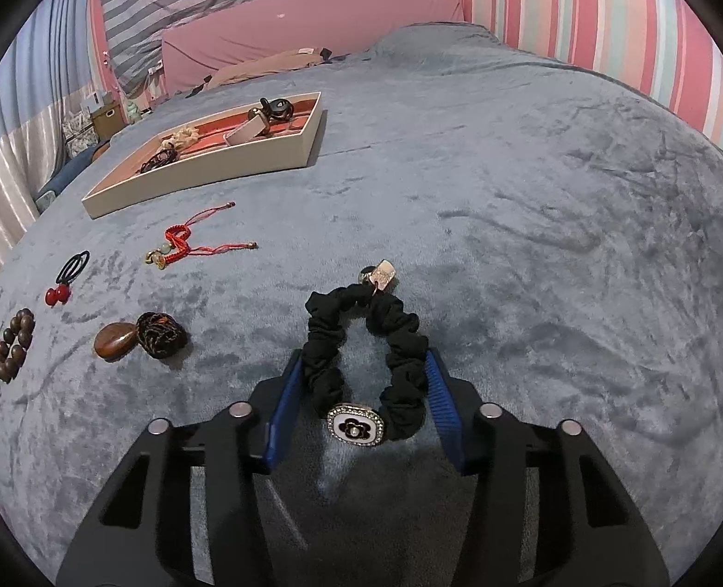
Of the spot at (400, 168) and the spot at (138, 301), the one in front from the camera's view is the spot at (138, 301).
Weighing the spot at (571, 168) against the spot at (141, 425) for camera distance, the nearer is the spot at (141, 425).
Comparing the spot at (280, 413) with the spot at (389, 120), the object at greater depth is the spot at (389, 120).
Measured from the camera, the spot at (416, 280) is six inches away.
